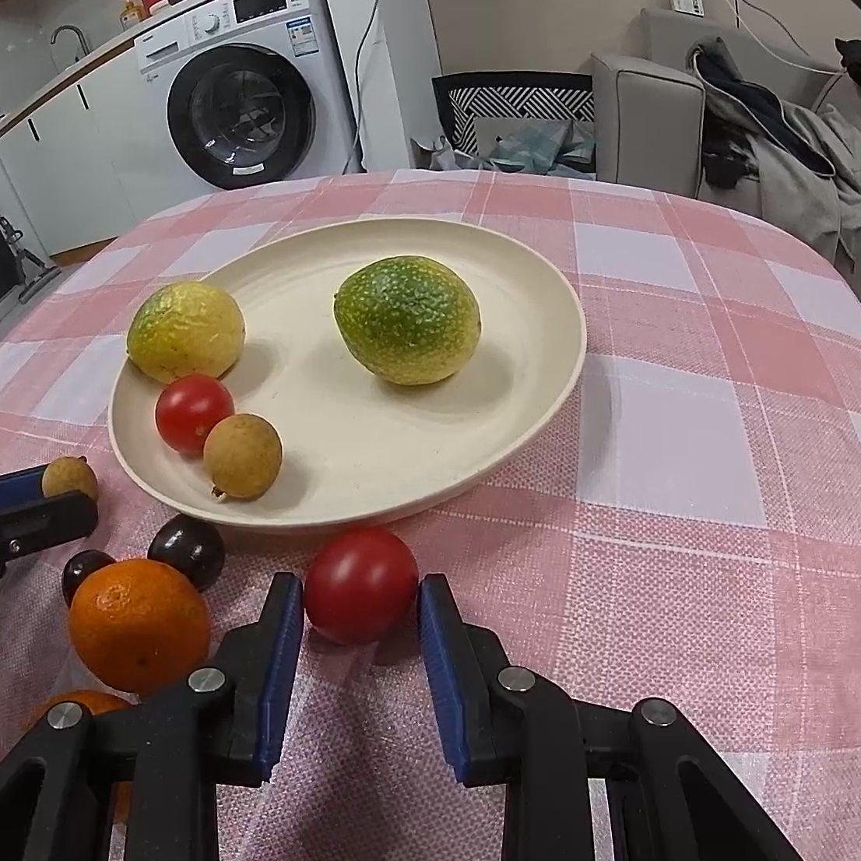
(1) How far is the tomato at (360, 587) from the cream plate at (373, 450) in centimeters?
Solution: 6.7 cm or so.
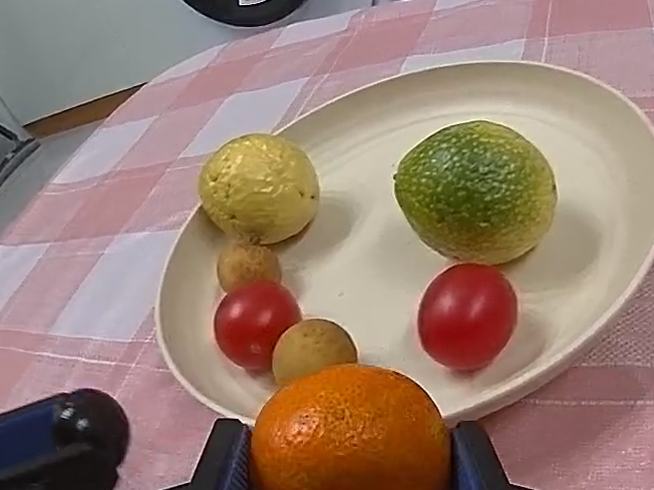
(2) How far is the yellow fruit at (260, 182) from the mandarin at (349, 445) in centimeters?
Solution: 15.3 cm or so.
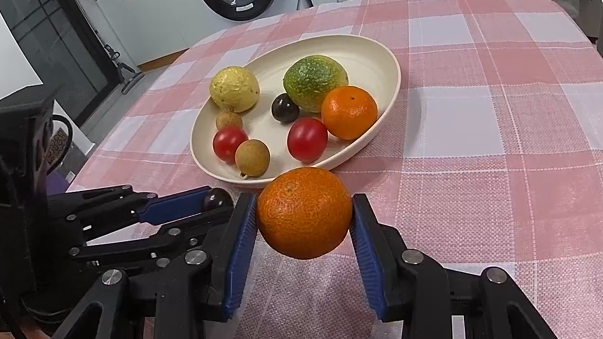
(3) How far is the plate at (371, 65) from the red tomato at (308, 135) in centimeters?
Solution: 11.1 cm or so.
